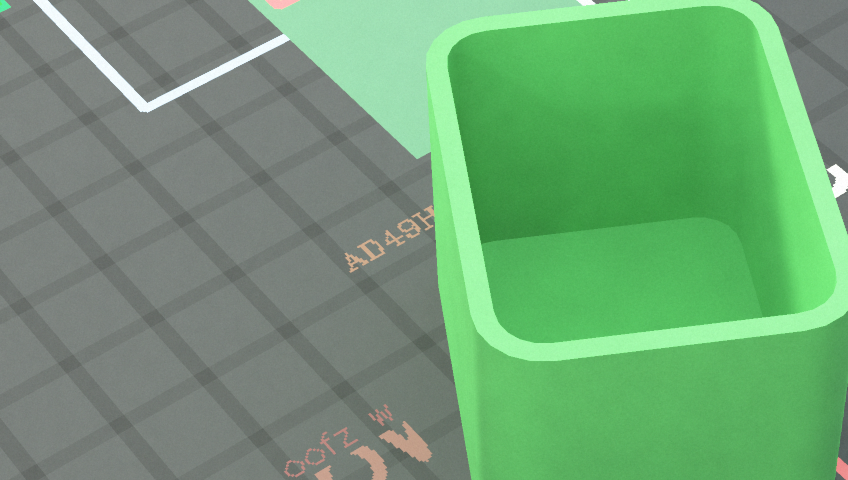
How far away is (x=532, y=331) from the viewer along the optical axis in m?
0.63

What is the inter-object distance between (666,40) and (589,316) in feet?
0.25

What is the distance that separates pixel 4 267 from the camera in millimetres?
657

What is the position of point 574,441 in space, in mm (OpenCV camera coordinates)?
(34, 45, 544)

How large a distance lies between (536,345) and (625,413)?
0.03 m

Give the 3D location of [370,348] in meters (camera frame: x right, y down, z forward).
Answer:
(-0.014, 0.028, 0.631)

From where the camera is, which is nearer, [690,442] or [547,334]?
[690,442]

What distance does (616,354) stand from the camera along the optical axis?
0.52 m

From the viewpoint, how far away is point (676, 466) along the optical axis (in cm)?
55.5

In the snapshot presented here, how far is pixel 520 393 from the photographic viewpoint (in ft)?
1.75

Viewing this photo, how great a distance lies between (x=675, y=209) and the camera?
65.1 cm

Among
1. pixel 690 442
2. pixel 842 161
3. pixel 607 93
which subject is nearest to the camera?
pixel 690 442

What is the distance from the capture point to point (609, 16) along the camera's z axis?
598 mm

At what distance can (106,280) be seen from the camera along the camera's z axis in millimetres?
652

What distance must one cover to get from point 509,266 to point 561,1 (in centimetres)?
11.1

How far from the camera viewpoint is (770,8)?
71.6 centimetres

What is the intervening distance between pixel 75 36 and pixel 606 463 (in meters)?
0.25

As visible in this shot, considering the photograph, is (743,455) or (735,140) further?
(735,140)

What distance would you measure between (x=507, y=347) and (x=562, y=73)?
10.8cm

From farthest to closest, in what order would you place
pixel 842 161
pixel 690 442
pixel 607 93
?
pixel 842 161
pixel 607 93
pixel 690 442

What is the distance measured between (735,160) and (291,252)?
0.12m

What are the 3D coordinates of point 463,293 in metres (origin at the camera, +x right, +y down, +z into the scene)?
(0.009, 0.012, 0.548)
